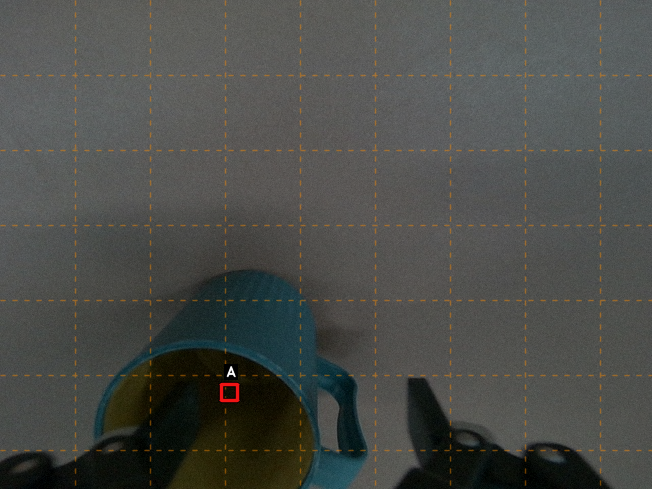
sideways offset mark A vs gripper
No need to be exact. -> Left: 2 in
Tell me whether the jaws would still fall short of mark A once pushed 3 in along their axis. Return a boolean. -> False
